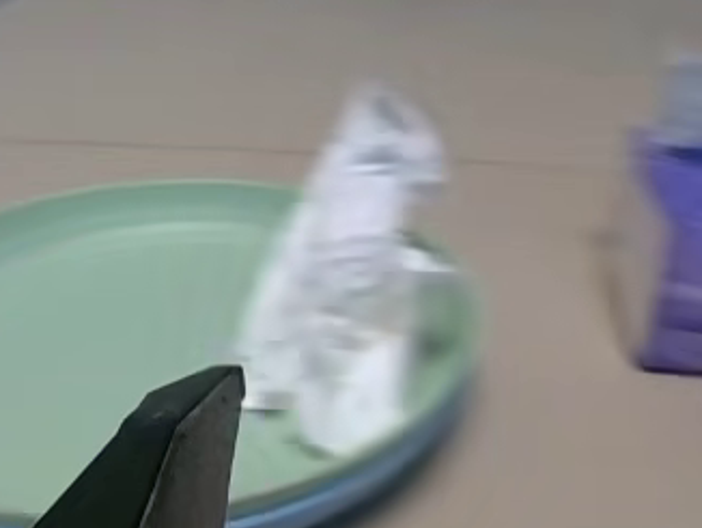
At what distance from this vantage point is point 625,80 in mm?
650

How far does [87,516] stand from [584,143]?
47.4cm

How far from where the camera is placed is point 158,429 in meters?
0.10

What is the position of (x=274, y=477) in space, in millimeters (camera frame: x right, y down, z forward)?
(-21, 59, 230)

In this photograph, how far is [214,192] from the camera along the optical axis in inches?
14.34

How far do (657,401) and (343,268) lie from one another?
11.9 centimetres

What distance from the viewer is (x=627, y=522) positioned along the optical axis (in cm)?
22.7

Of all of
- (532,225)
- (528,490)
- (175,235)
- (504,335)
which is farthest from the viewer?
(532,225)

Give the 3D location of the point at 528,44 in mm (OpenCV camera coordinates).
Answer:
(159, -195, 756)

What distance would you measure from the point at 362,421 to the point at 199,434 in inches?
5.42

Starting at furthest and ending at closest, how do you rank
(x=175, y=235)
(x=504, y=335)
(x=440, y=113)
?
(x=440, y=113) > (x=175, y=235) > (x=504, y=335)

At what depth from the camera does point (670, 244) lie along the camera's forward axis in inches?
10.74

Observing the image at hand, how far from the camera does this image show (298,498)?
203 millimetres

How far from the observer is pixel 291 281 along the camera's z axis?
0.25 meters

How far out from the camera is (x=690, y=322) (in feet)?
0.92

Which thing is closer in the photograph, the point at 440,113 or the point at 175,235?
the point at 175,235

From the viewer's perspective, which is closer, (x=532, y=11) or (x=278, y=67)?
(x=278, y=67)

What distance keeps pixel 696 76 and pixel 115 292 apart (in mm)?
222

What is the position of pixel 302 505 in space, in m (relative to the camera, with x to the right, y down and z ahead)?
(-0.011, 0.059, 0.204)

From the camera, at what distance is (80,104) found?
1.860 feet

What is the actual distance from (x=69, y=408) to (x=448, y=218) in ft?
0.69

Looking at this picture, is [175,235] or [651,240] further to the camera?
[175,235]

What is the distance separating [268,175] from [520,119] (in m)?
0.19
